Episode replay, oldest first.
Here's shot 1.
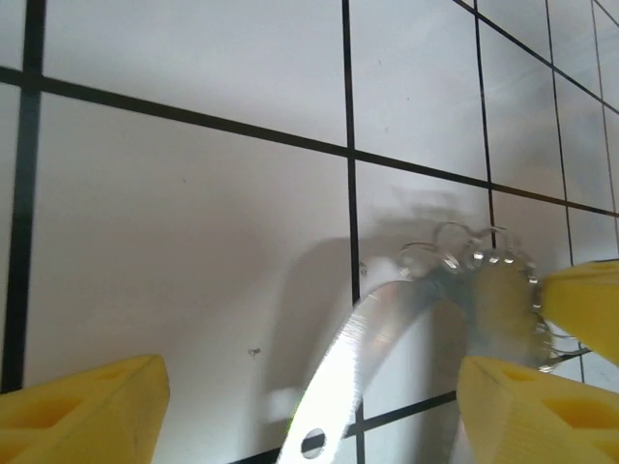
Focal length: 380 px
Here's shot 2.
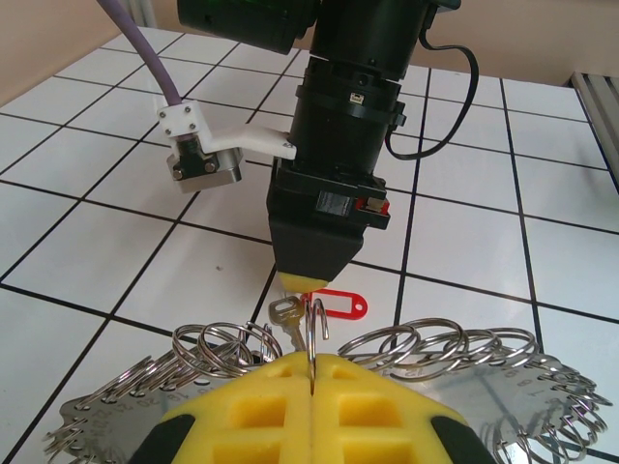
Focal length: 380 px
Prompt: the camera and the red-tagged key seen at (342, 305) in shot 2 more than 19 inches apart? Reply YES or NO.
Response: NO

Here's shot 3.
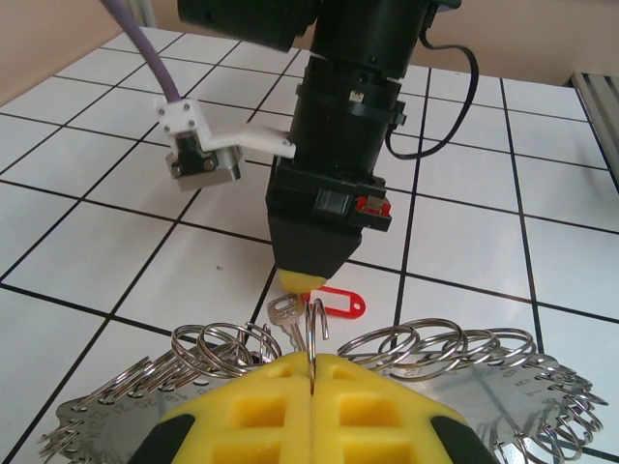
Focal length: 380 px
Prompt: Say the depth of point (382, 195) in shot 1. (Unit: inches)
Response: 6.1 inches

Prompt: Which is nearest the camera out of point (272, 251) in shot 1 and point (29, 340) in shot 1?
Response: point (29, 340) in shot 1

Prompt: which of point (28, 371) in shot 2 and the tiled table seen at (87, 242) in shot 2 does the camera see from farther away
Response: the tiled table seen at (87, 242) in shot 2

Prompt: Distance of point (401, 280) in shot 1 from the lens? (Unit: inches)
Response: 6.1 inches

